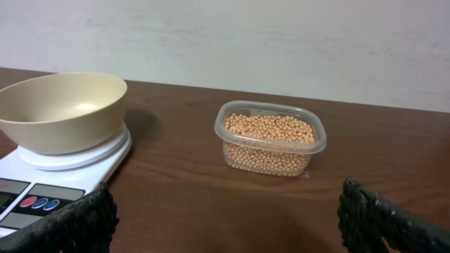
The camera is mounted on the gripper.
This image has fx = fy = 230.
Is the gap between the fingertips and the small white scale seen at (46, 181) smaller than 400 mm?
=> Yep.
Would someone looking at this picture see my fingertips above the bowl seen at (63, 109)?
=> Nope.
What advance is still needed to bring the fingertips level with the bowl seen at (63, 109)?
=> 285 mm.
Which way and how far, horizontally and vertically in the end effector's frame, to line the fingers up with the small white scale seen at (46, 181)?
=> 229 mm left, then 116 mm down.
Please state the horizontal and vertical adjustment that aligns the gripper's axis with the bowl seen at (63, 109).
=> 271 mm left, then 63 mm down.
